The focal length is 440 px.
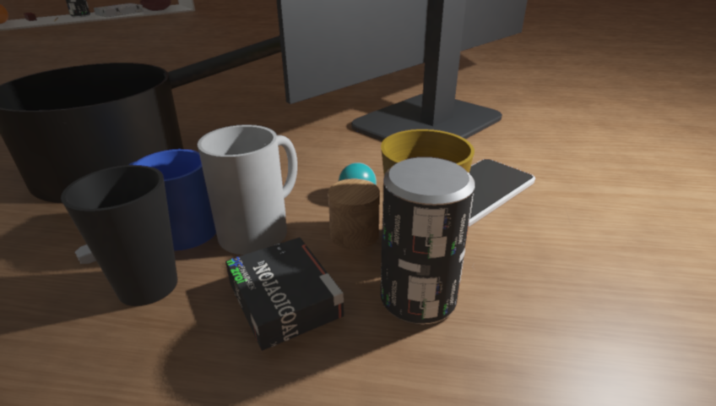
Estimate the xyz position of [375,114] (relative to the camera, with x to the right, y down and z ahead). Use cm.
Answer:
(2.9, -14.8, 74.1)

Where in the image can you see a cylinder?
(354, 213)

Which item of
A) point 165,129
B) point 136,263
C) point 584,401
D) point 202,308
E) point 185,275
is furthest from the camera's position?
point 165,129

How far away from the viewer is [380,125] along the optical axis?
0.70 metres

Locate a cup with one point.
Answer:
(127, 230)

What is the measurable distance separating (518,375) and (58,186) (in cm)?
52.1

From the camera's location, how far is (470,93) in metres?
0.86

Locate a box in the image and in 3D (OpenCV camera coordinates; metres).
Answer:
(284,292), at (-0.059, 0.071, 0.355)

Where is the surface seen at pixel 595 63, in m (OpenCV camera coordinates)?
(0.564, -0.332, 1.050)

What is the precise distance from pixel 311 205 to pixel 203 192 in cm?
12.9

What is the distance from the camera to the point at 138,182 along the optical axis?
38.2cm

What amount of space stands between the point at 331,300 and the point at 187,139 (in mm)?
446

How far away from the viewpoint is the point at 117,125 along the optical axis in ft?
1.64

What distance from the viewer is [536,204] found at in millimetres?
516

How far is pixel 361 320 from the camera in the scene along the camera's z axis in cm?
36.5

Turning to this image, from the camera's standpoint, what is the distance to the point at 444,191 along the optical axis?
0.30 meters

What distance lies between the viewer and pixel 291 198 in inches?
20.94

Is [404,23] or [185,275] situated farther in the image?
[404,23]

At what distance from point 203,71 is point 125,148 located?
154 mm

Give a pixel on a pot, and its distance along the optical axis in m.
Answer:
[102,128], 0.491 m

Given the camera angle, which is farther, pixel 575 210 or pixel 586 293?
pixel 575 210
